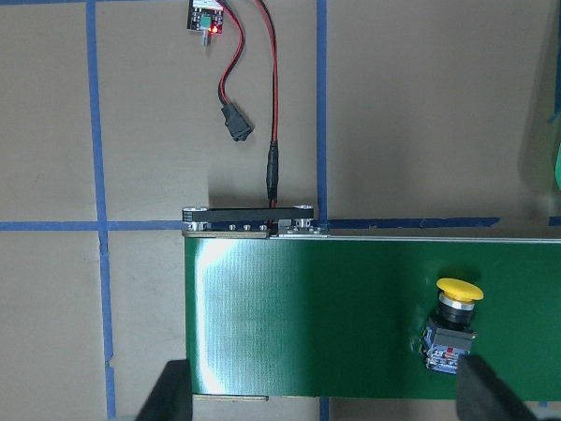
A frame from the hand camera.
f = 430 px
> From the camera's point of view, which is nearer: the surface at 385,288 or the surface at 269,177?
a) the surface at 385,288
b) the surface at 269,177
a) the surface at 385,288
> From the camera's point of view, which is nearer: the surface at 337,248 or the surface at 551,408?
a) the surface at 337,248
b) the surface at 551,408
a) the surface at 337,248
> Has the surface at 299,209 got more than 60 centimeters of space between it and the camera?
a) No
b) Yes
a) No
> What distance separates the surface at 551,218 from the camera?
a) 44.8 centimeters
b) 27.1 centimeters
a) 44.8 centimeters
> Give me the direct distance from the surface at 551,218 to the surface at 299,209.
a) 13.3 centimeters
b) 6.6 centimeters
c) 26.6 centimeters
d) 53.4 centimeters
c) 26.6 centimeters
> Would the surface at 225,306 be more than 20 centimeters from the camera in this shot?
a) No
b) Yes
b) Yes
> What is the distance between the surface at 269,177 and the surface at 551,408, measured point to point?
a) 21.1 centimeters
b) 39.5 centimeters
c) 11.3 centimeters
b) 39.5 centimeters
